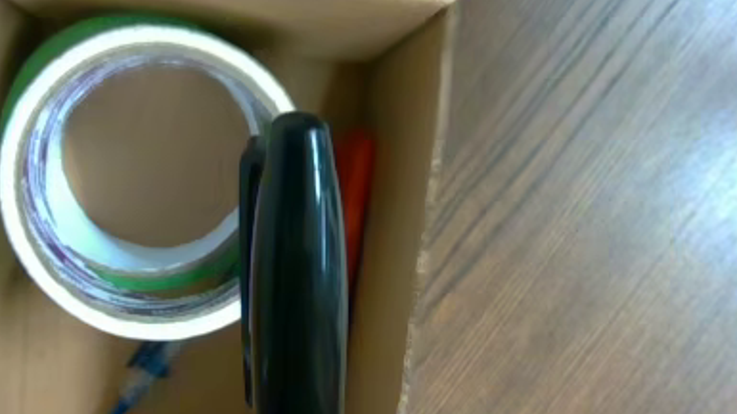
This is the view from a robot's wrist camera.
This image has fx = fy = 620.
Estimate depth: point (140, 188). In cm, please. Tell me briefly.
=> 24.6 cm from the camera.
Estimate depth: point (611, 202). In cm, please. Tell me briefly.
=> 28.9 cm from the camera.
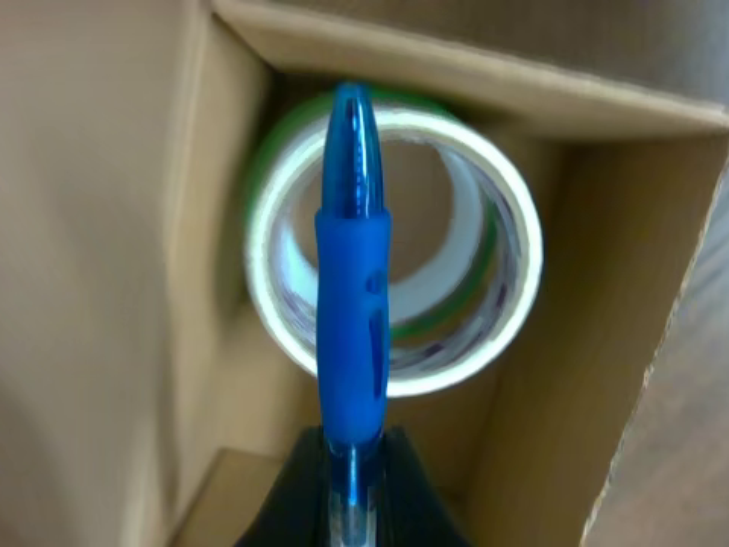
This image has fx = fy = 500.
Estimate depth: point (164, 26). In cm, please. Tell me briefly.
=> 13.0 cm from the camera.
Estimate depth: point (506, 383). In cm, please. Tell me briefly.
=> 23.4 cm from the camera.
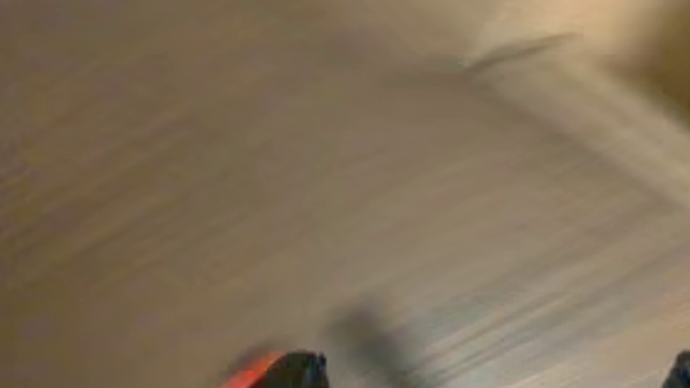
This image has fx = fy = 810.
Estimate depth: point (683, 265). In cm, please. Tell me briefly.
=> 30.3 cm from the camera.
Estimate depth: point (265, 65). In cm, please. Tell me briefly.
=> 33.1 cm from the camera.
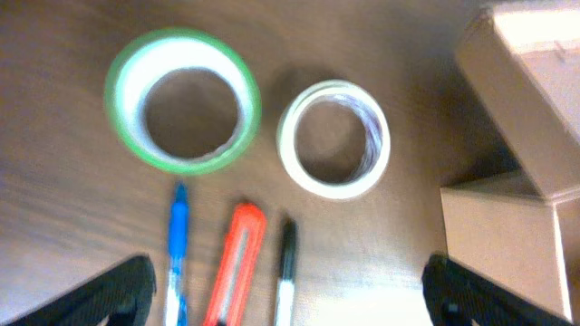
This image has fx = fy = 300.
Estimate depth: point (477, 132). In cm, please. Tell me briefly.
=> 30.2 cm from the camera.
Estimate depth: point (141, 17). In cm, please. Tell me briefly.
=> 22.7 cm from the camera.
